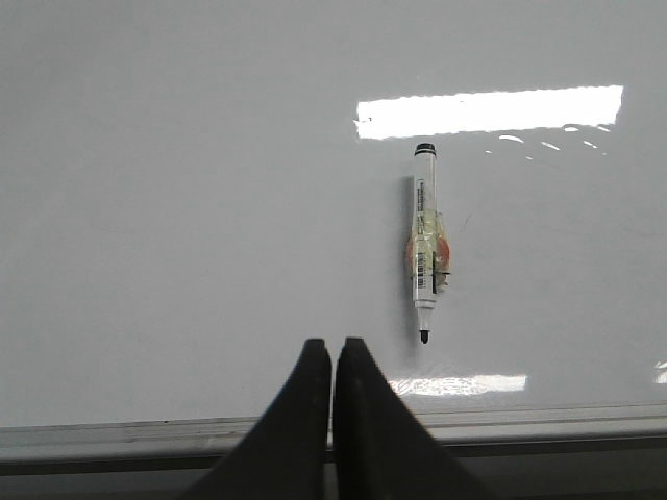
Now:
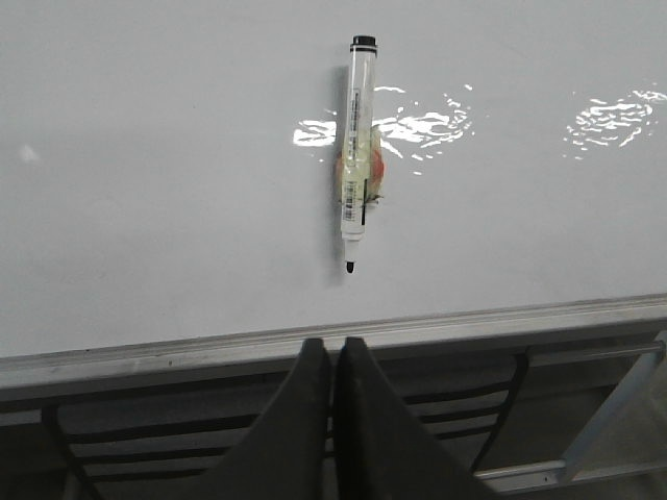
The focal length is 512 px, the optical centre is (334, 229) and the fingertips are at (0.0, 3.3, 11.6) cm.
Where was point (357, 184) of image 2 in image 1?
[426, 254]
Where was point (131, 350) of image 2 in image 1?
[207, 424]
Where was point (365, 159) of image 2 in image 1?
[432, 234]
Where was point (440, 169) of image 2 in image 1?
[501, 259]
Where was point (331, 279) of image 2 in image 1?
[406, 360]
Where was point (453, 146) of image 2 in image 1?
[511, 240]
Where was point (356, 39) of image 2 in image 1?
[418, 146]
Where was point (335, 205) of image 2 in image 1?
[407, 287]
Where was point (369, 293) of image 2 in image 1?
[445, 376]
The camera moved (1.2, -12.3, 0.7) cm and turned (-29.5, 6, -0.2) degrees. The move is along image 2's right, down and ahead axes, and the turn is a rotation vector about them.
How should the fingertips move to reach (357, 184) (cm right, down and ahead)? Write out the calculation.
Match in image 1: (426, 254)
Lens distortion: small
Without the rotation = (426, 254) rotated by (29.5, -6, 0.2) degrees = (378, -27)
Shift in y = -27 − 184 = -211 px
Pixels from centre = -27 − 229 = -256 px
Depth = (focal length × move down − pixels from centre × move ahead) / shift = (512 × (-12.3) − (-256) × 0.7) / (-211) = (-6297.6 − (-179.2)) / (-211) = -6118.4 / (-211) = 29.0 cm
Right of the camera = (x − centre x) × depth / focal length = (357 − 334) × 29.0 / 512 = 1.3 cm
Down from the camera = (y − centre y) × depth / focal length = (184 − 229) × 29.0 / 512 = -2.5 cm
Offset = (right, down, depth) − fingertips = (1.3, -2.5, 29.0) − (0.0, 3.3, 11.6) = (1.3, -5.8, 17.4) cm
Would closing now pinch that exact spot? no
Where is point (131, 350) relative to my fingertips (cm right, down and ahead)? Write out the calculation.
Match in image 1: (207, 424)
Lens distortion: small
Without the rotation = (207, 424) rotated by (29.5, -6, 0.2) degrees = (156, 152)
Shift in y = 152 − 350 = -198 px
Pixels from centre = 152 − 229 = -77 px
Depth = (focal length × move down − pixels from centre × move ahead) / shift = (512 × (-12.3) − (-77) × 0.7) / (-198) = (-6297.6 − (-53.9)) / (-198) = -6243.7 / (-198) = 31.5 cm
Right of the camera = (x − centre x) × depth / focal length = (131 − 334) × 31.5 / 512 = -12.5 cm
Down from the camera = (y − centre y) × depth / focal length = (350 − 229) × 31.5 / 512 = 7.4 cm
Offset = (right, down, depth) − fingertips = (-12.5, 7.4, 31.5) − (0.0, 3.3, 11.6) = (-12.5, 4.1, 19.9) cm
Would closing now pinch that exact spot? no
